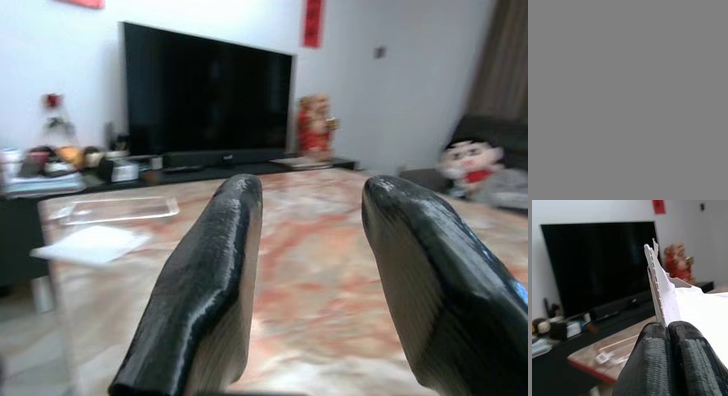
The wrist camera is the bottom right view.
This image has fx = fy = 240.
the surface at [664, 276] → the surface at [692, 354] length: 0.09 m
more remote of the surface at [697, 316] and the surface at [587, 365]: The surface at [587, 365]
measured depth of the surface at [658, 345]: 0.07 m
far object the surface at [664, 276] vs the surface at [691, 363]: The surface at [664, 276]
the surface at [658, 345] to the surface at [697, 316] dist: 0.10 m
shallower of the surface at [606, 358] and the surface at [692, 354]: The surface at [692, 354]
distance the surface at [606, 358] to the surface at [587, 365]: 0.04 m
